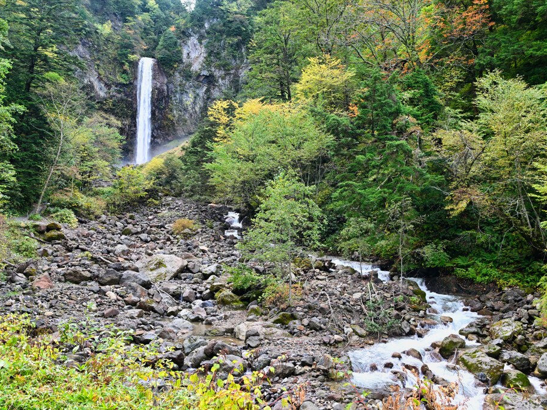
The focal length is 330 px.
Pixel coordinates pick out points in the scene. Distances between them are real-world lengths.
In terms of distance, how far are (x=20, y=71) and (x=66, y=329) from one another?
19.8 meters

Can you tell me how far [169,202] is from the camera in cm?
2781

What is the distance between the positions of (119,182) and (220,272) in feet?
48.4

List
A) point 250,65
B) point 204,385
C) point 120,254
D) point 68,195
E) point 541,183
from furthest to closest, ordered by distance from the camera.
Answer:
point 250,65
point 68,195
point 120,254
point 541,183
point 204,385

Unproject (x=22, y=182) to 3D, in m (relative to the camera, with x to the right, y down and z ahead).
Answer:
(-13.21, -1.17, 17.84)

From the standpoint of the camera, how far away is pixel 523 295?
1029 cm

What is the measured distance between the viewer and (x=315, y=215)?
11.4 m

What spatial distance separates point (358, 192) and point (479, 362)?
6658mm

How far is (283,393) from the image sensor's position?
5986mm

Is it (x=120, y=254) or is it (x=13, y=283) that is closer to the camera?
(x=13, y=283)

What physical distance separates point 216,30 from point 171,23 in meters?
10.5

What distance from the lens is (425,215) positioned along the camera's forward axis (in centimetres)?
1278

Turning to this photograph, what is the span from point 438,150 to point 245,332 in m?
10.0

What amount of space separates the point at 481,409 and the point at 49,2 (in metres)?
33.2

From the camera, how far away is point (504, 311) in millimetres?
9873

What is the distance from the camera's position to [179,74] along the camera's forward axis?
47.8 m

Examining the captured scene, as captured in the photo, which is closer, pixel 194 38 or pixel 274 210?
pixel 274 210

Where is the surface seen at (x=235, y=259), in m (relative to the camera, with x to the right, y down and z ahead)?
(-1.89, 2.67, 16.42)

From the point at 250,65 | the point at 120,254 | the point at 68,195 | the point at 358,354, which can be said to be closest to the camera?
the point at 358,354

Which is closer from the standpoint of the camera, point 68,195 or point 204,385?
point 204,385

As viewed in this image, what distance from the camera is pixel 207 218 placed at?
23.6m

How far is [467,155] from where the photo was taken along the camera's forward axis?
11634 millimetres

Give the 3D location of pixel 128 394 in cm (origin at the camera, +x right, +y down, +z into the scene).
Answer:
(-153, 200, 355)
